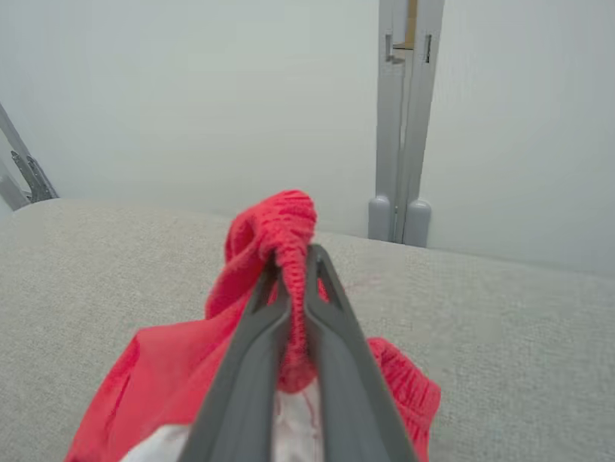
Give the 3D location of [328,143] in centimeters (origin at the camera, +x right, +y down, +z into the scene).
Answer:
(3.5, -14.9, 63.6)

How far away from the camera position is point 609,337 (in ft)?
0.974

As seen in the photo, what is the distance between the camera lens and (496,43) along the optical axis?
46.8cm

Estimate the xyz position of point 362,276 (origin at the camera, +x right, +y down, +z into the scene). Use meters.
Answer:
(0.051, 0.043, 0.357)

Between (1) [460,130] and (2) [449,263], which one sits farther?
(1) [460,130]

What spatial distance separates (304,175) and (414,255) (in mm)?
352

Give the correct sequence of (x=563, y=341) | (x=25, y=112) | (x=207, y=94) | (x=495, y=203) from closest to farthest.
(x=563, y=341) < (x=495, y=203) < (x=207, y=94) < (x=25, y=112)

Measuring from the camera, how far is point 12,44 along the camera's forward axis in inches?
29.11

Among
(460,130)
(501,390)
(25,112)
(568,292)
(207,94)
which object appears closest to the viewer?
(501,390)

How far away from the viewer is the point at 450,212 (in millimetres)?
638

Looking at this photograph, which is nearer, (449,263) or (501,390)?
(501,390)

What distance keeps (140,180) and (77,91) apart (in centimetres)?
23.0

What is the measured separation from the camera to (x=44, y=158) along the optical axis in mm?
945

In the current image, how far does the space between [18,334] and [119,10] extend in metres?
0.567

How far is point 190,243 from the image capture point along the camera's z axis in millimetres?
406

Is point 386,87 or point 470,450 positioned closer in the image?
point 470,450

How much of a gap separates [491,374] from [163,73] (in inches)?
26.70

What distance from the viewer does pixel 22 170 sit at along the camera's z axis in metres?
0.976

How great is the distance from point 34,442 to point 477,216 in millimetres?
628

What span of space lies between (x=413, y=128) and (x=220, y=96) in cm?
33.7

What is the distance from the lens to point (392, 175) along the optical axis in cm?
63.5

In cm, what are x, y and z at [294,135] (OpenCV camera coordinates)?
(-2.3, -16.8, 64.9)

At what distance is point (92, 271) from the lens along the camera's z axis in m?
0.373
